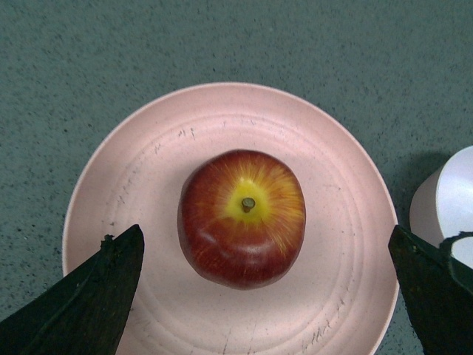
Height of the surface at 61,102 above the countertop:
0.0 cm.
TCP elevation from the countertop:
12.0 cm.
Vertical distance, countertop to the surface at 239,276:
6.7 cm.
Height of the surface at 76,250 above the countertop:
2.4 cm.
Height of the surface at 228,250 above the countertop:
7.3 cm.
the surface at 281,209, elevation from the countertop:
7.8 cm.
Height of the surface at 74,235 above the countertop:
2.5 cm.
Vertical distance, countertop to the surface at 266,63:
0.0 cm.
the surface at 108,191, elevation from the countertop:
1.7 cm.
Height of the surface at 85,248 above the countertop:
1.9 cm.
